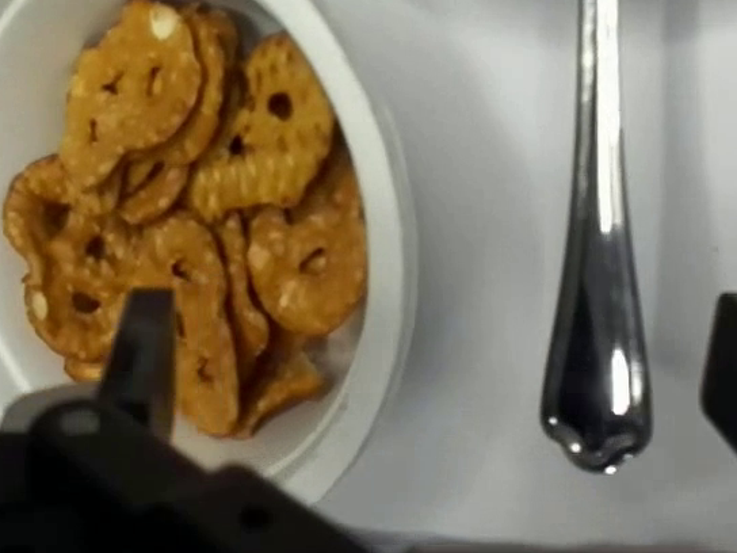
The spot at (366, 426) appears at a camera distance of 213 mm.
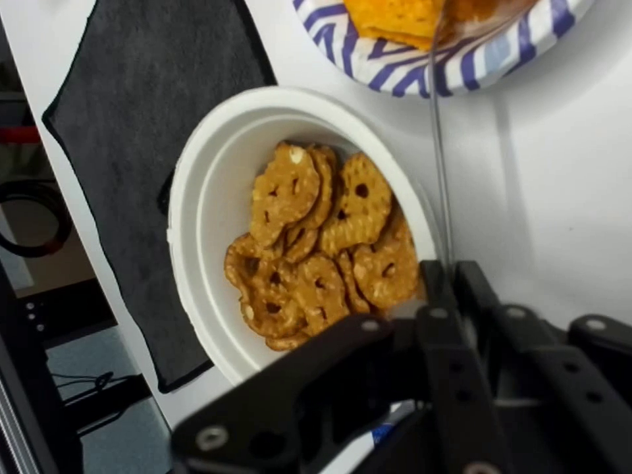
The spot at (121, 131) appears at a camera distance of 426 mm.
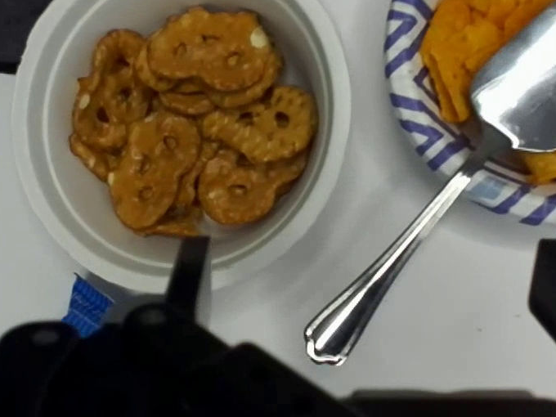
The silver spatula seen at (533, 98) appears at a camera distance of 250 mm.
